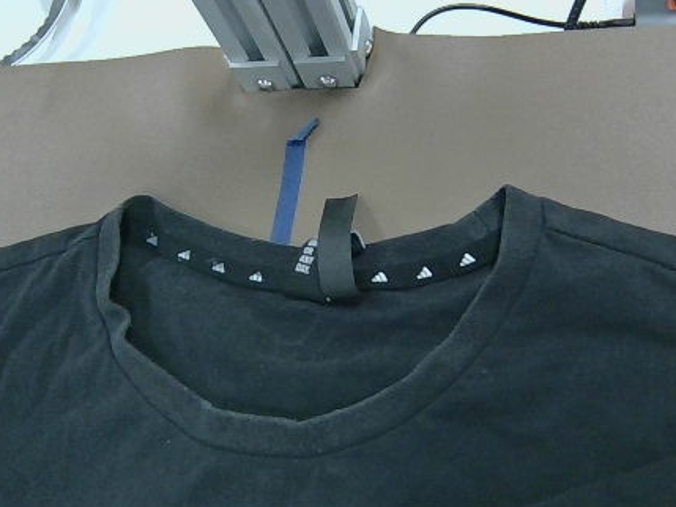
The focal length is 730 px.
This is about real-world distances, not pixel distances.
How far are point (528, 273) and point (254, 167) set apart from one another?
0.146 meters

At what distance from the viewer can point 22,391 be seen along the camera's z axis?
345mm

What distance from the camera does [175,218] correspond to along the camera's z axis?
360mm

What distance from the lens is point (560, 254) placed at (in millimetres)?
297

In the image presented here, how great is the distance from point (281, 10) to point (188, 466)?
0.656ft

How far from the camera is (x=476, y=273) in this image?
1.028ft

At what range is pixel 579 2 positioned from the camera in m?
0.367

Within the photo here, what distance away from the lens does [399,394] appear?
0.294m

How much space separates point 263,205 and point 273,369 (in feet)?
0.275

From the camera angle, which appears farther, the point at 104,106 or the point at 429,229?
the point at 104,106

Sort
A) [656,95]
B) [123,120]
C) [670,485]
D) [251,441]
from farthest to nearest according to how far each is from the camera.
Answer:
[123,120] → [656,95] → [251,441] → [670,485]

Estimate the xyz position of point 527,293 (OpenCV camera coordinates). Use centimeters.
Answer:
(7.7, 1.6, 29.7)

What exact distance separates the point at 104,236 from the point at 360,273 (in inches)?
5.15

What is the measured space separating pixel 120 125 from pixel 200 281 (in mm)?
113

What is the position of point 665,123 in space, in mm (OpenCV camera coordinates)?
(142, -56, 316)

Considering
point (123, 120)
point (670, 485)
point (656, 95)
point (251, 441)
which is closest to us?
point (670, 485)

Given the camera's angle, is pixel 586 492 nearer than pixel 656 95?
Yes

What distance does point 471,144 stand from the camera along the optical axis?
1.105ft

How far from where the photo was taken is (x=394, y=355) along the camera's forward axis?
0.305 meters

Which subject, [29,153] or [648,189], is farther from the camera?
[29,153]

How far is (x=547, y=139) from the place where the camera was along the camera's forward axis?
328 mm

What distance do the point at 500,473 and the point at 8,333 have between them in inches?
9.61

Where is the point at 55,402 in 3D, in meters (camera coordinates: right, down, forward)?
(-0.131, 0.069, 0.338)
